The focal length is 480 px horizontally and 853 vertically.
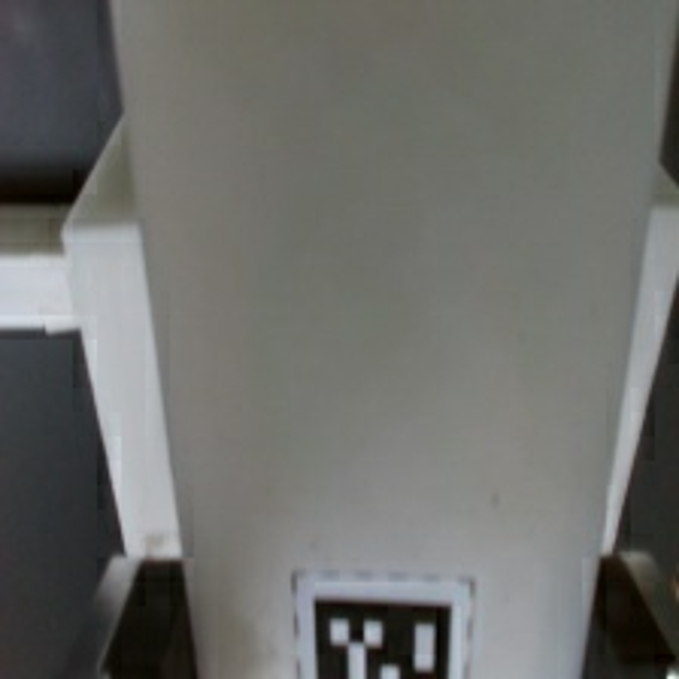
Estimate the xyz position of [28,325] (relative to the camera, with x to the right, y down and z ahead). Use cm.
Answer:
(-15.9, -0.2, 24.2)

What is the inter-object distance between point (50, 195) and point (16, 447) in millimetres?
94

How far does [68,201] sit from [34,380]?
65 millimetres

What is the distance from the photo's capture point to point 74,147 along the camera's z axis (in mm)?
223

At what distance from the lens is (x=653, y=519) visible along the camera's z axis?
1.004 ft

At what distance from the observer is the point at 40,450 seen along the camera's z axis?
27.3cm

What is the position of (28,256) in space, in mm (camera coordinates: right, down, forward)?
(-147, -20, 223)

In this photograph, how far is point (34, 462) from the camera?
0.902 feet

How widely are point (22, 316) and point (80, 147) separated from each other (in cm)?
5.8

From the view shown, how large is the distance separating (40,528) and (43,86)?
0.160 m

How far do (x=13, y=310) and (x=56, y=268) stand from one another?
0.027 m

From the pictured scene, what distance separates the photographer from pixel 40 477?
279mm

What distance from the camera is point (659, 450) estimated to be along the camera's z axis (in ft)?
0.943

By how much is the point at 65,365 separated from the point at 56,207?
51 mm

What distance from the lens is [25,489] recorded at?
0.281 metres

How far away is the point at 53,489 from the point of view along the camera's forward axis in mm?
283

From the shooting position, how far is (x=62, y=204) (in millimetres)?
232

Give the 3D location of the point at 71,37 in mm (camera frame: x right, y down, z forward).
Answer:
(-118, -72, 208)
